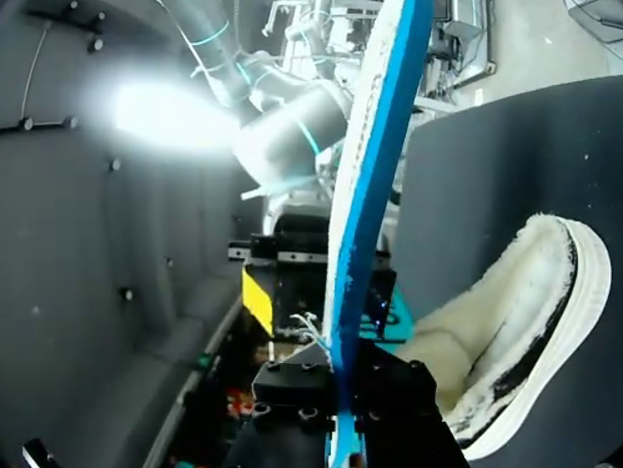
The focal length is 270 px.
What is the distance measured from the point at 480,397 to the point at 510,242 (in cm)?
16.6

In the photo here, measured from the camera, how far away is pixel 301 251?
217 millimetres

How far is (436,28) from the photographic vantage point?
1.45 meters

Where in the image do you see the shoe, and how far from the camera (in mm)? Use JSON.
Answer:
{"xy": [522, 315], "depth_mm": 158}

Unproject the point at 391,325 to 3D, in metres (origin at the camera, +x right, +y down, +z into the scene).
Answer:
(0.146, 0.169, 0.454)

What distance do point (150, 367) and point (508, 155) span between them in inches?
151.60

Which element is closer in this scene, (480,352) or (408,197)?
(480,352)

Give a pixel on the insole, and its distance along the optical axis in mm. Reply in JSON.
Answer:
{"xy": [366, 177], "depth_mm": 62}

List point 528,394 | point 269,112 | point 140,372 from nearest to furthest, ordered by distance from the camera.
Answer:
point 528,394 → point 269,112 → point 140,372

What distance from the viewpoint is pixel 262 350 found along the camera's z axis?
14.747 ft

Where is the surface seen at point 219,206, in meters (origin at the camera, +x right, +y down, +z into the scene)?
(-1.743, -0.521, 4.750)

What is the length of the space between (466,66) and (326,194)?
184.7cm

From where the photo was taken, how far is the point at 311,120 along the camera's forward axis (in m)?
0.33

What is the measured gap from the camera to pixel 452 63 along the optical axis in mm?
1562

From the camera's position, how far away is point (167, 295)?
3443mm

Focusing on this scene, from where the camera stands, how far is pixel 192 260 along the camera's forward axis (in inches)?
161.73

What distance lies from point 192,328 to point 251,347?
125.6cm

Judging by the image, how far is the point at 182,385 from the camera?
9.139ft

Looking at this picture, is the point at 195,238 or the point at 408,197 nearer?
the point at 408,197
